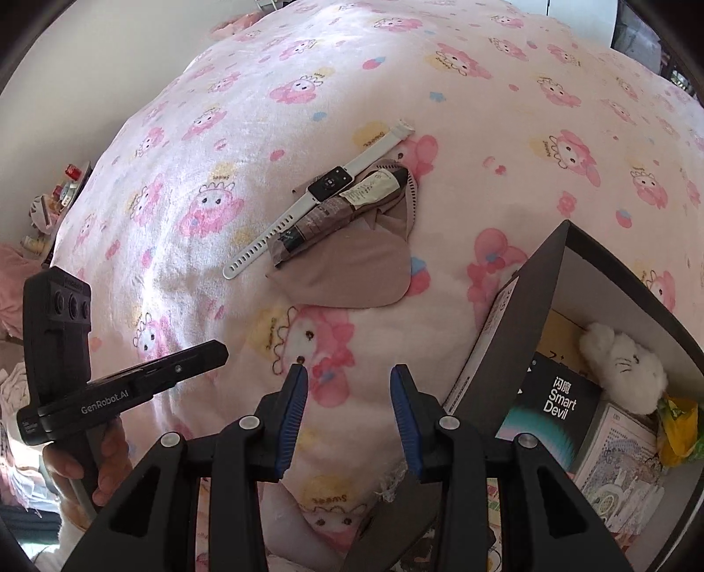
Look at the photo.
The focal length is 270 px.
the surface at 408,333 or the surface at 130,230 farther away = The surface at 130,230
the surface at 132,229 vs the surface at 245,378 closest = The surface at 245,378
distance the surface at 242,175 to the surface at 130,230 = 197 mm
true distance the surface at 285,126 to the surface at 245,378 = 283 mm
measured depth of the surface at 390,157 = 233 mm
camera range to the surface at 285,126 = 274 mm
